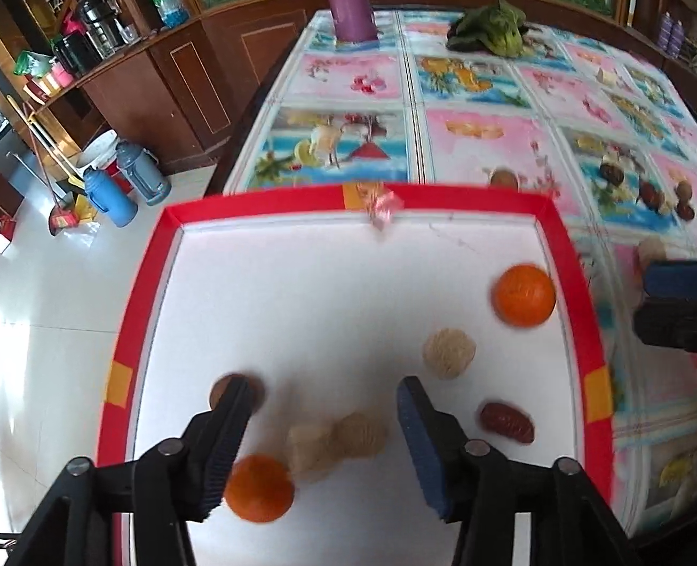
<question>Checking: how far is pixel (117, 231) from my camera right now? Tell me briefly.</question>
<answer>Seen from the camera, pixel (117, 231) lies at a depth of 1343 mm.</answer>
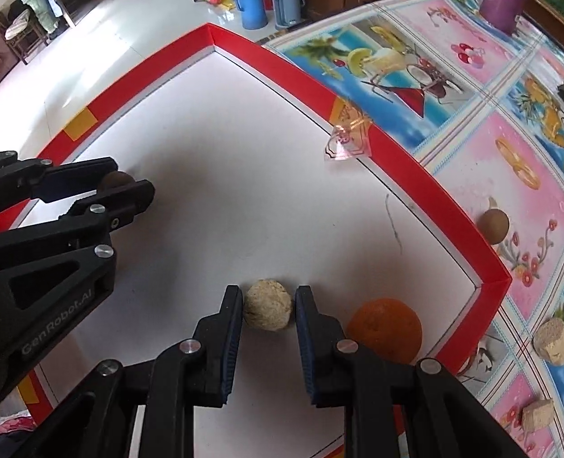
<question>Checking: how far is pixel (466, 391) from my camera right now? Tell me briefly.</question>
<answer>Seen from the camera, pixel (466, 391) lies at a depth of 55 mm.</answer>
